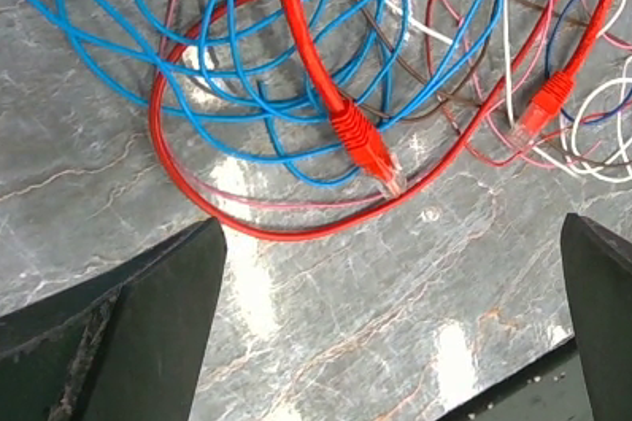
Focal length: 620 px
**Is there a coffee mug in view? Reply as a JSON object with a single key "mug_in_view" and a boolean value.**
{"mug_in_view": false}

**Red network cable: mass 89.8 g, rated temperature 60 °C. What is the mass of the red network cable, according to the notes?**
89.8 g

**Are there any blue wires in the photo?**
Yes, there are blue wires in the photo.

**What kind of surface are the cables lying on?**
The cables are lying on a grey, marble-patterned surface with pale veins.

**Say how far the tool tip is from the moulded plug at pixel (359,137). (in inches) Roughly is fine. Just the number.**
3

